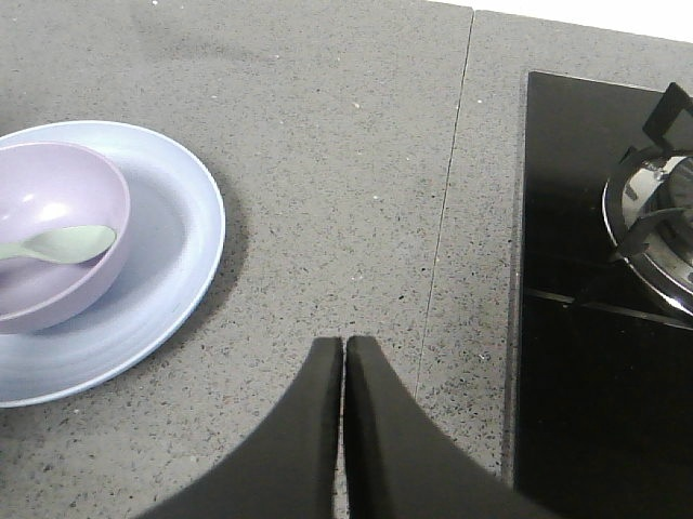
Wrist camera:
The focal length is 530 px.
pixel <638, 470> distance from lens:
29.9 centimeters
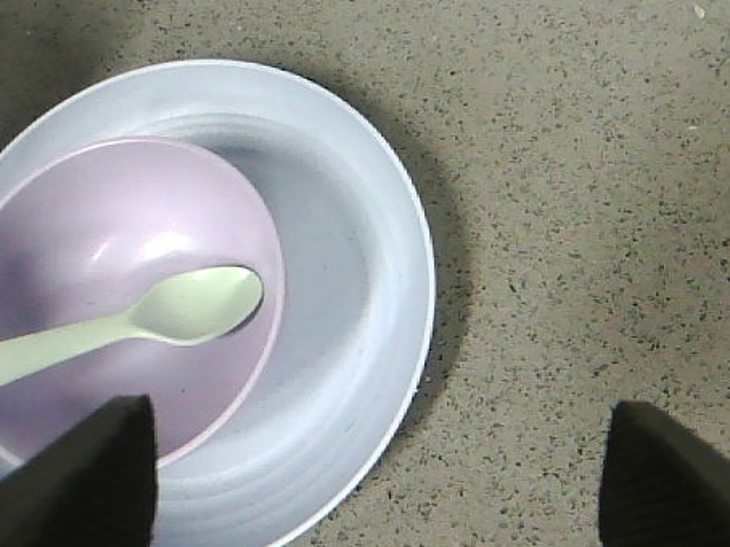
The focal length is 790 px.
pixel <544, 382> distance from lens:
32.4 centimeters
